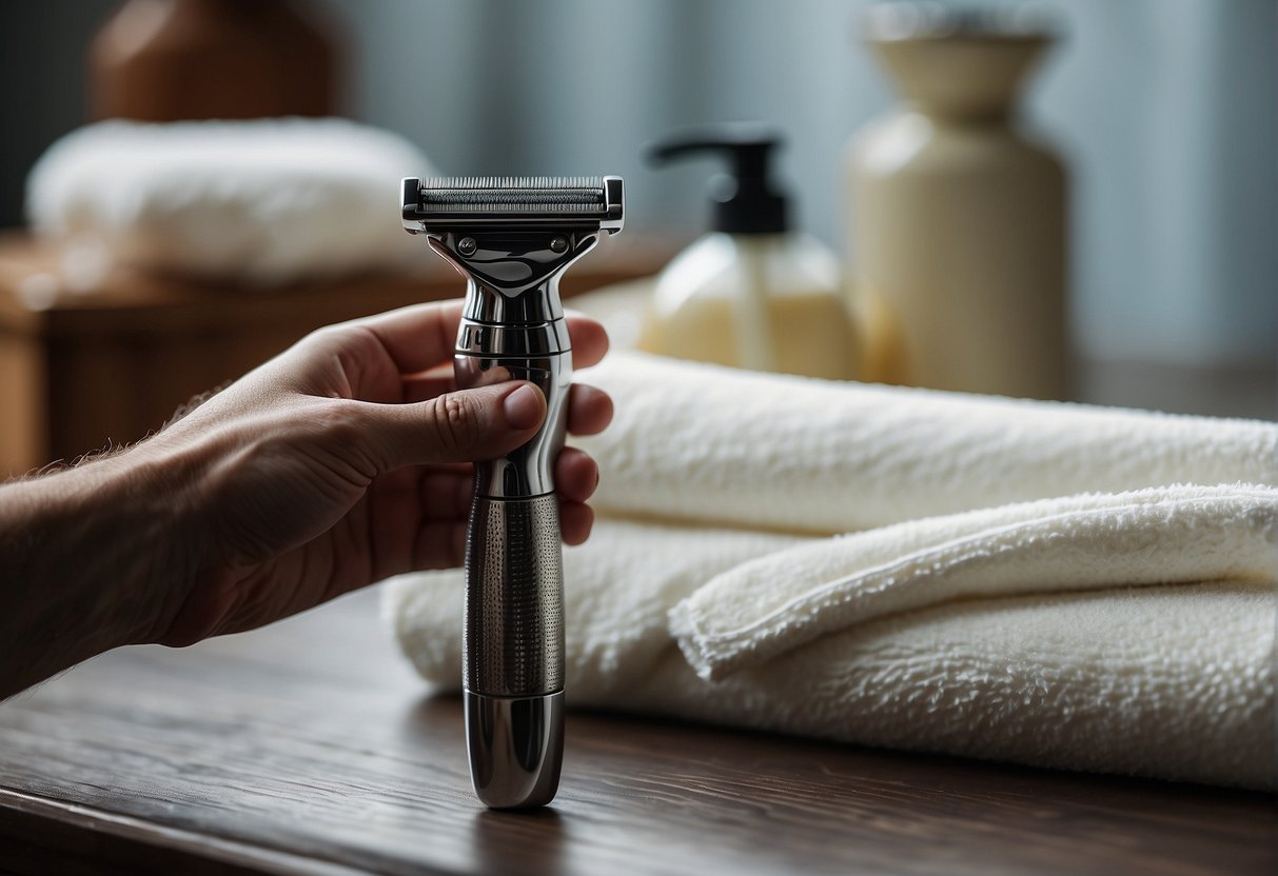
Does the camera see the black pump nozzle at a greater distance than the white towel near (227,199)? Nope.
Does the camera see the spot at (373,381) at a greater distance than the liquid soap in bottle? Nope.
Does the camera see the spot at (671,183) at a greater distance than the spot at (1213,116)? Yep.
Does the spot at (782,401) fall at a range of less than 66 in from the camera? Yep.
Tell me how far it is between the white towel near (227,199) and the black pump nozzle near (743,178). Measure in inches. 14.2
